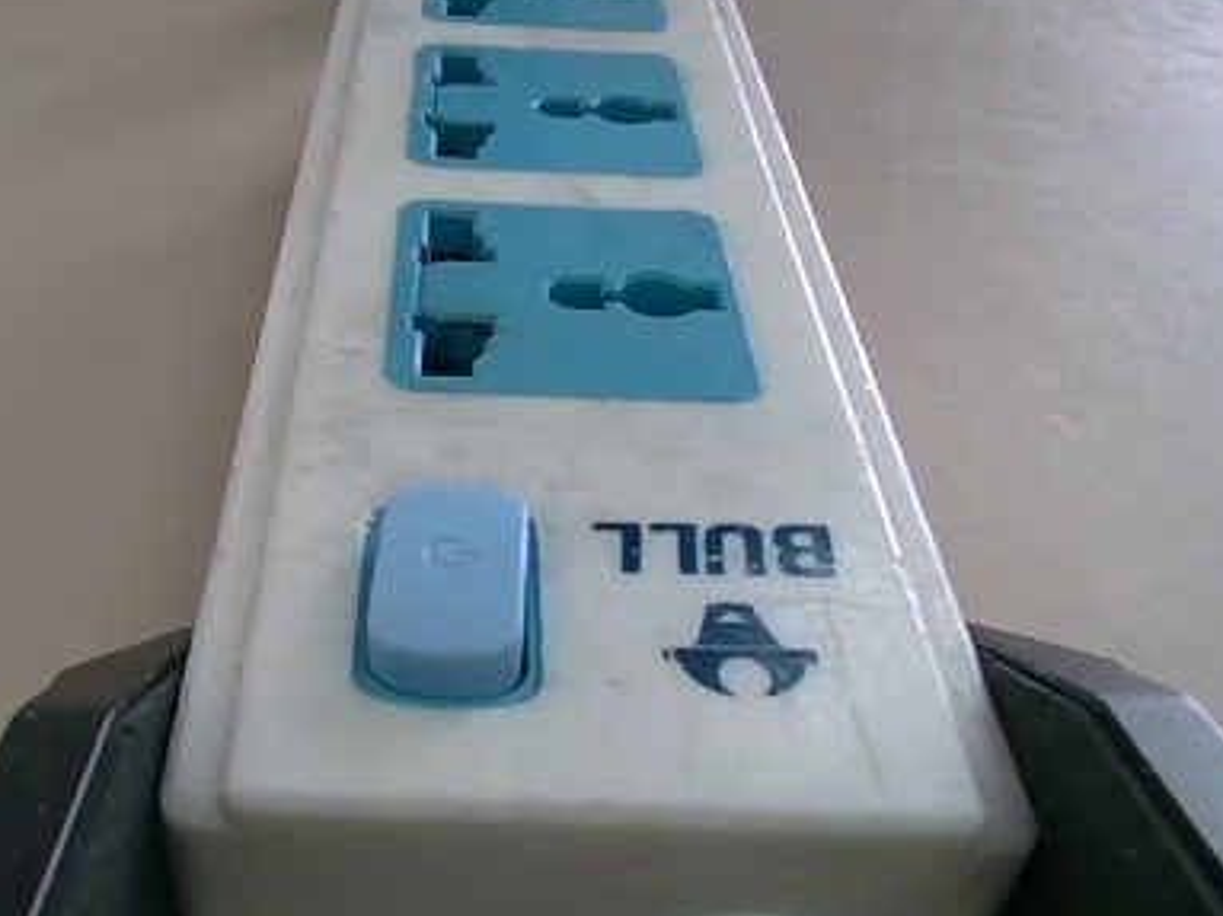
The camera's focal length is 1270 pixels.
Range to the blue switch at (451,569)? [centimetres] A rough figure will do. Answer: 9 cm, roughly.
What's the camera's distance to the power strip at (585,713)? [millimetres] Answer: About 83 mm from the camera.
